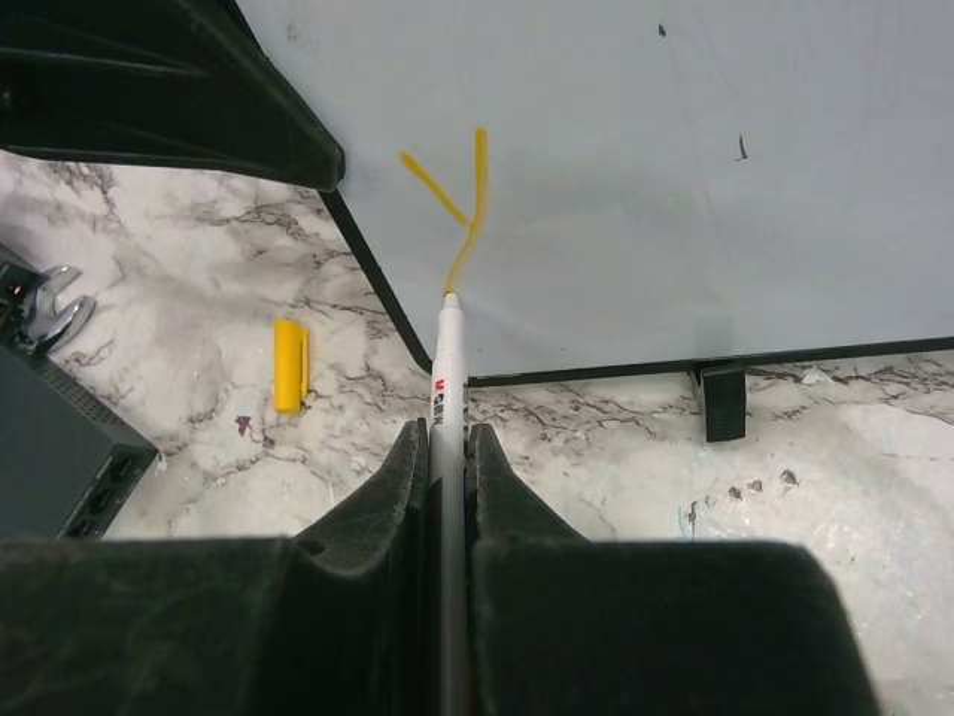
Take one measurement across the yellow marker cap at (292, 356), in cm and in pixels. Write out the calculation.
True size ≈ 4.1 cm
Edge pixels: (292, 321), (292, 412)
Size in pixels = 412 - 321 = 91 px
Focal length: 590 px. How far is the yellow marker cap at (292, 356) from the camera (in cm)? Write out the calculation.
Distance = focal length * true size / size in pixels = 590 * 4.1 / 91 = 26.6 cm
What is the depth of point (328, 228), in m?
0.281
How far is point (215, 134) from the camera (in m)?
0.138
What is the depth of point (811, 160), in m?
0.141
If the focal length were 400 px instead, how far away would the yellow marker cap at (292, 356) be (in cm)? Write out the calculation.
Distance = focal length * true size / size in pixels = 400 * 4.1 / 91 = 18.0 cm
